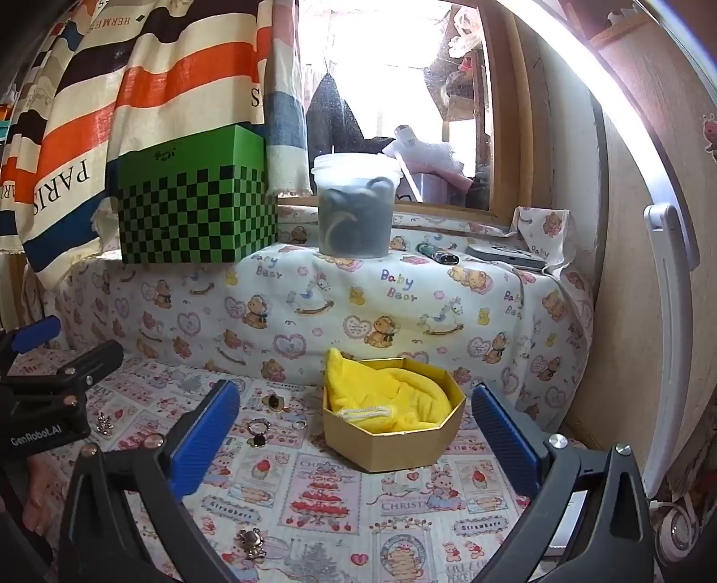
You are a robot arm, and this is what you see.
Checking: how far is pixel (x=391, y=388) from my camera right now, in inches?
Roughly 10.4 in from the viewpoint.
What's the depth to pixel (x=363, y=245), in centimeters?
26.8 cm from the camera.
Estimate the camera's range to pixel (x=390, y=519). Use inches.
It's roughly 5.6 in from the lens.
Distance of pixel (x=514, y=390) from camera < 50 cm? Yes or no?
yes
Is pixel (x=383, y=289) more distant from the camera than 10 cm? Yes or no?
yes
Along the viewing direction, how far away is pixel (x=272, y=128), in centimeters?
24.2 cm.
